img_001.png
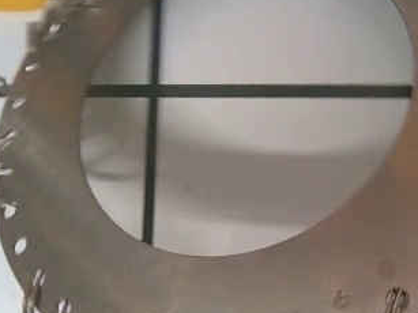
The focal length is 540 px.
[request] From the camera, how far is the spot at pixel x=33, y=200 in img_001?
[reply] Approx. 6.2 inches
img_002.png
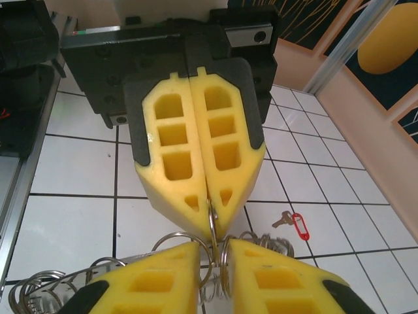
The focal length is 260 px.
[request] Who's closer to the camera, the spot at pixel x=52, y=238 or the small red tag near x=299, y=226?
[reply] The spot at pixel x=52, y=238
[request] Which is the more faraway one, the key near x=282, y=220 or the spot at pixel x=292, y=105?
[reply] The spot at pixel x=292, y=105
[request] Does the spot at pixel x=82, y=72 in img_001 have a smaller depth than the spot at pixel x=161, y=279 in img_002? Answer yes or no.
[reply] No
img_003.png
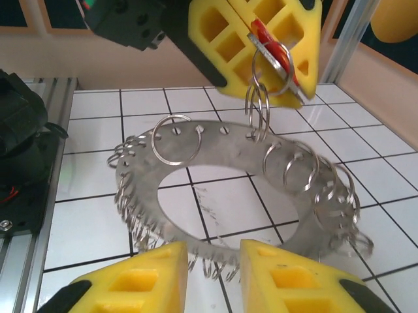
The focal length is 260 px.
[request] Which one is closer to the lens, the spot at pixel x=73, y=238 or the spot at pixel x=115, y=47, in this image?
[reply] The spot at pixel x=73, y=238
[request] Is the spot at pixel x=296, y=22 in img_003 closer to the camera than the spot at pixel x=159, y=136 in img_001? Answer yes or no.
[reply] Yes
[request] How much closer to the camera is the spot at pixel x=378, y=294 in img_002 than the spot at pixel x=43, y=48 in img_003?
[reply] 5.5 inches
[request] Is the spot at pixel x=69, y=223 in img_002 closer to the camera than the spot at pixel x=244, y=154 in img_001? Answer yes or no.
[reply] No
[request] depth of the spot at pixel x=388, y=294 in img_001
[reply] Approx. 4.9 inches
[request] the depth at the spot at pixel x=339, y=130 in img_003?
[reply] Approx. 22.8 inches
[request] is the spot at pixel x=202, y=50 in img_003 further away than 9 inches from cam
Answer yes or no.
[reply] No
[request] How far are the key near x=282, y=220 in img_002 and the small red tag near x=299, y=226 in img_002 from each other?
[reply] Approx. 1.4 inches
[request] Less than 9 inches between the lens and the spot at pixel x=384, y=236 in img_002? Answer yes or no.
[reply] No
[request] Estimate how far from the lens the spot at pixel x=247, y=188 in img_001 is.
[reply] Approx. 6.3 inches
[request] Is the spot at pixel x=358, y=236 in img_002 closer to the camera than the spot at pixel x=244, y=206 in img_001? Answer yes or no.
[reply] No
